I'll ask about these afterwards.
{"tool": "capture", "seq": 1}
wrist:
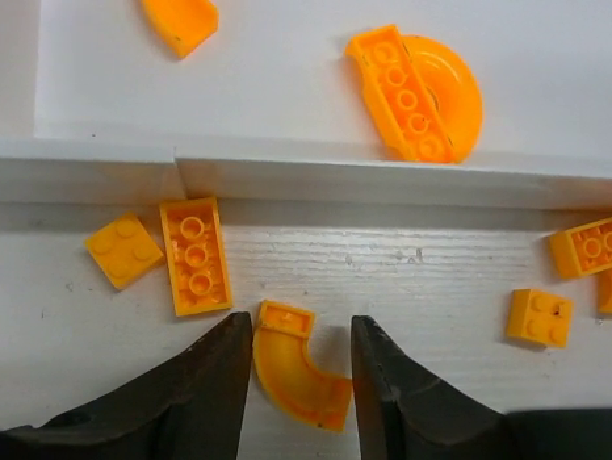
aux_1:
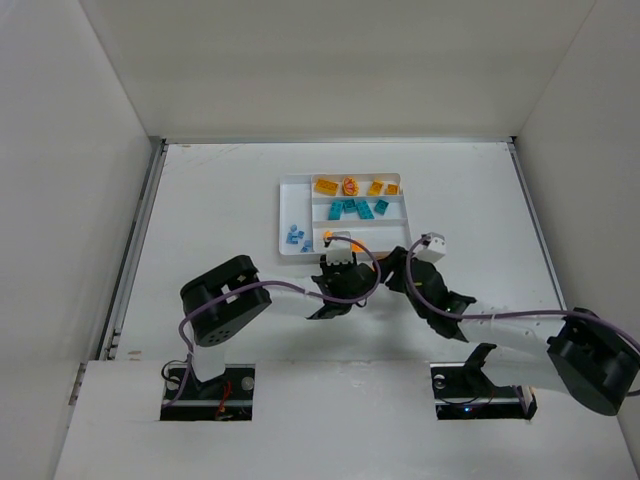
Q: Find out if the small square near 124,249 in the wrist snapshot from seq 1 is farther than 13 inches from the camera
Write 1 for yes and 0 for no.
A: 0
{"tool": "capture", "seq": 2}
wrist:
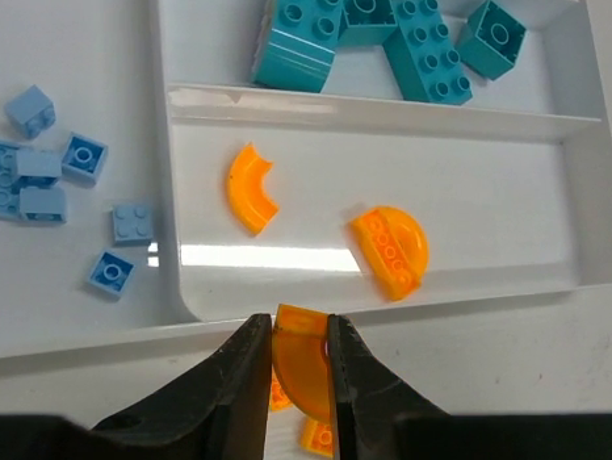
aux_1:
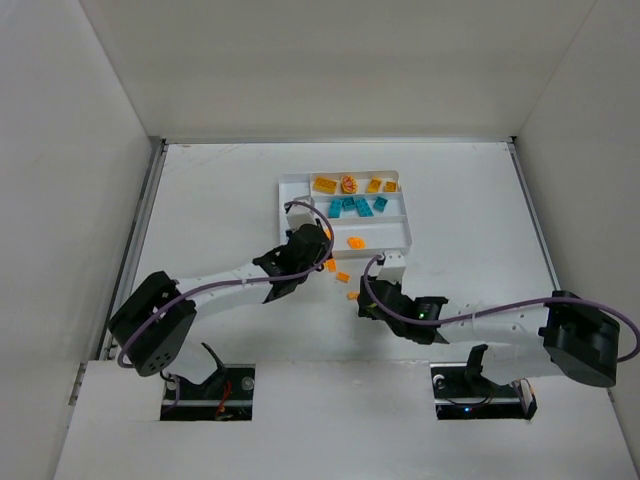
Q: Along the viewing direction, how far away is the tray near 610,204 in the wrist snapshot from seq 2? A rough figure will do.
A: Roughly 12 inches.
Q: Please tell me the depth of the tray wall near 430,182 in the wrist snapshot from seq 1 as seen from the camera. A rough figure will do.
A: Roughly 6 inches.
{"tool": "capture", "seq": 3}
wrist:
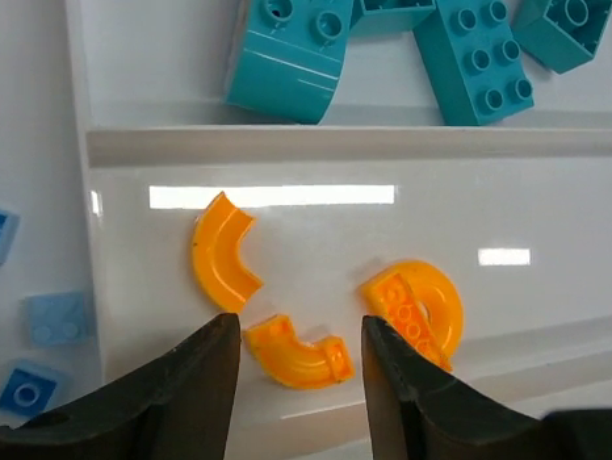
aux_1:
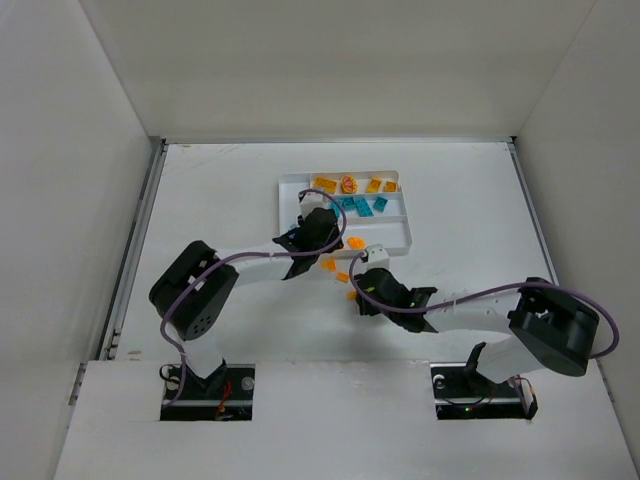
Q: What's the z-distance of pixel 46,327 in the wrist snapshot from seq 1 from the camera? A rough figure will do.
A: Roughly 6 inches.
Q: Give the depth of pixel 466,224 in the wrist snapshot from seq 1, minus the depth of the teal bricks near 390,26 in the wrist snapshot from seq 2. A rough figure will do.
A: -4 inches.
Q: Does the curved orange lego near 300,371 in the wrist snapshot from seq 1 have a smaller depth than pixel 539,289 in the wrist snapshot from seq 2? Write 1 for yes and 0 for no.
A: 1
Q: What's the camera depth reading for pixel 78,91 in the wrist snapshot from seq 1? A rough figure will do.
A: Roughly 6 inches.
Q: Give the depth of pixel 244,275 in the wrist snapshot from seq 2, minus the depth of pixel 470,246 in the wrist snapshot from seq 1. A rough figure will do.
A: 3 inches.
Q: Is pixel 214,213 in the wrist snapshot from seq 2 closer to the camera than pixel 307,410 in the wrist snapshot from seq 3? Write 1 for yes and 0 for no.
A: 0
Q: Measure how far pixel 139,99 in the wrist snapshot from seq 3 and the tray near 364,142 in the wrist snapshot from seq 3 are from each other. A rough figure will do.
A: Roughly 3 inches.
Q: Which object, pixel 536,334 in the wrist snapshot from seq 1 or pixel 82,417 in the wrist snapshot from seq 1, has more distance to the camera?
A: Pixel 536,334 in the wrist snapshot from seq 1.
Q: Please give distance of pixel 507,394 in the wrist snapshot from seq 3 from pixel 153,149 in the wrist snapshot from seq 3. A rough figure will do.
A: Roughly 7 inches.
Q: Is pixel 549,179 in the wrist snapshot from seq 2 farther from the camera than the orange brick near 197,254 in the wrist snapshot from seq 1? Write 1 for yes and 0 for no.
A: 1
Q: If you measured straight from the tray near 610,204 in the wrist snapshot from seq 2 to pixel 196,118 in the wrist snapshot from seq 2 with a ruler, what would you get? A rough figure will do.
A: Roughly 10 inches.
